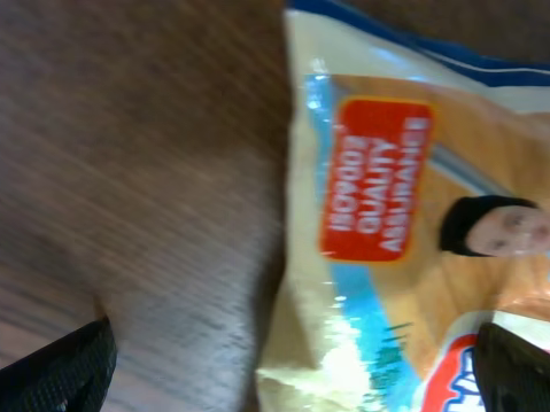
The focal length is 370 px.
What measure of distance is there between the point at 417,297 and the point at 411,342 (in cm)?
1.3

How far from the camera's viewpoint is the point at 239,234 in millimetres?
96

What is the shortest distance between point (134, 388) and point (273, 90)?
0.09 metres

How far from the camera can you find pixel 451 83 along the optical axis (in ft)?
0.23

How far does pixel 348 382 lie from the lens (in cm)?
9.4

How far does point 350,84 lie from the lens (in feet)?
0.22

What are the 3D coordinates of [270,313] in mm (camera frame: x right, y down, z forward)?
(-1, 31, 106)

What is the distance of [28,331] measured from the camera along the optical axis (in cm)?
9.5

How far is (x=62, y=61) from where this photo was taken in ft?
0.24

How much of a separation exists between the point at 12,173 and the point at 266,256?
0.06 metres

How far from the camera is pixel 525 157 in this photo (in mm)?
78

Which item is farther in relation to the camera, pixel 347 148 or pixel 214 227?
pixel 214 227

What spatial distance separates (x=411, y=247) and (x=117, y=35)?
0.246 feet

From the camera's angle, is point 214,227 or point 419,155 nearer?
point 419,155

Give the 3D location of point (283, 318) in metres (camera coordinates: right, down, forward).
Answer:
(0.002, 0.029, 0.096)

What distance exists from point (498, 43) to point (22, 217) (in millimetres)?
120

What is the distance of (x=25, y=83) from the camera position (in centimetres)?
7.5

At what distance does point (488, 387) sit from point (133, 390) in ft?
0.31

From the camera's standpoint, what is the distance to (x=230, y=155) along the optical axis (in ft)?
0.29

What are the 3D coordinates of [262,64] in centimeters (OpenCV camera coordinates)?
(-0.3, -3.1, 8.1)

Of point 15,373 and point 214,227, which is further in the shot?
point 214,227
